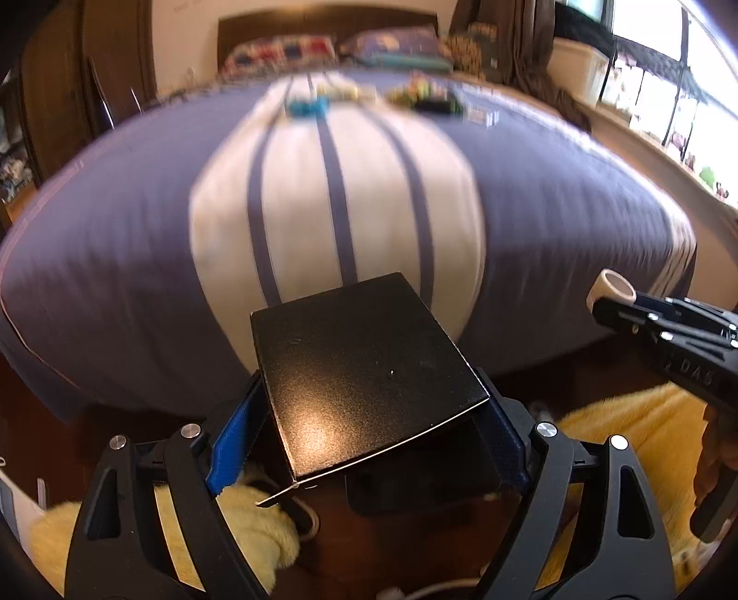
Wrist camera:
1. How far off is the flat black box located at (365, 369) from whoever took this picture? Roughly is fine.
Around 9cm.
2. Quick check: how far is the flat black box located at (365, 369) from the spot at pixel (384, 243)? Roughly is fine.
Around 11cm.
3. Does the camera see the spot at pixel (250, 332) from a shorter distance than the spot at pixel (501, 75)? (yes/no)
Yes.
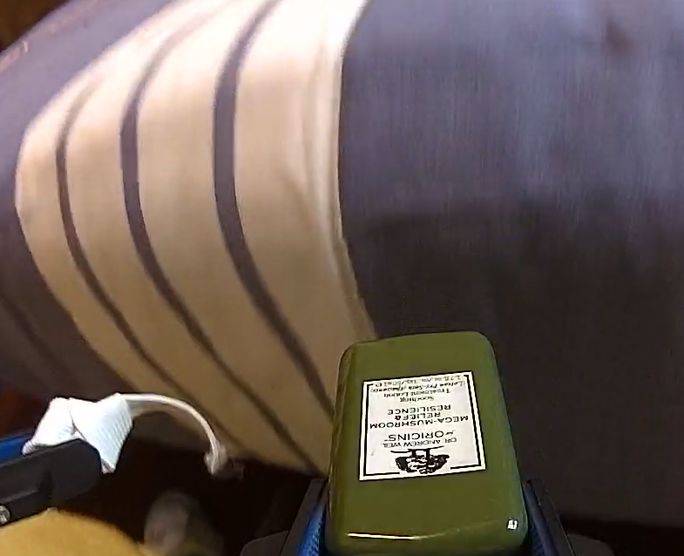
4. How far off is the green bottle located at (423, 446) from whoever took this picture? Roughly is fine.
Around 11cm.
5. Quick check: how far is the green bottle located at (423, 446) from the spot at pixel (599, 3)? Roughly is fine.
Around 15cm.
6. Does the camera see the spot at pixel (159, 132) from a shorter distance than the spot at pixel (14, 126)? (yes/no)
Yes.
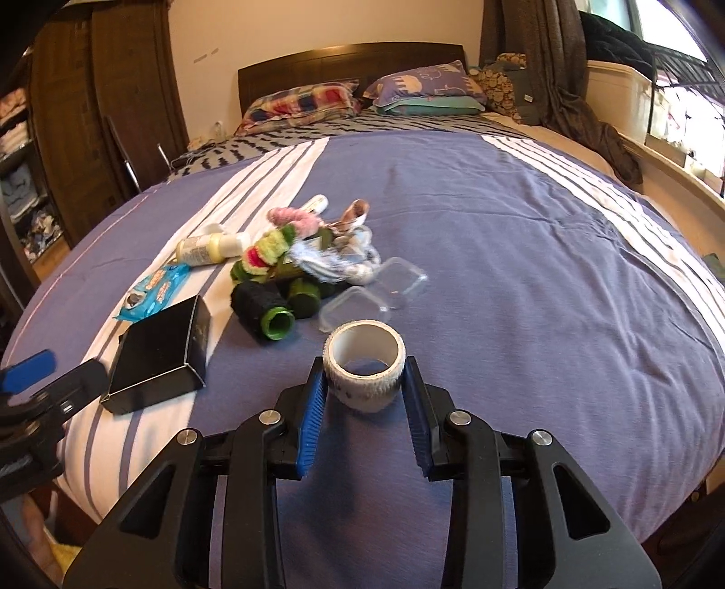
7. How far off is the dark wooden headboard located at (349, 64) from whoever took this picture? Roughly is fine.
Around 128cm.
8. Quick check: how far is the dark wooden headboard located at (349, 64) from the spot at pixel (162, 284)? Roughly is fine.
Around 180cm.
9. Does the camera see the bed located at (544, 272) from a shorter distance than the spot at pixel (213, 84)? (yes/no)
Yes.
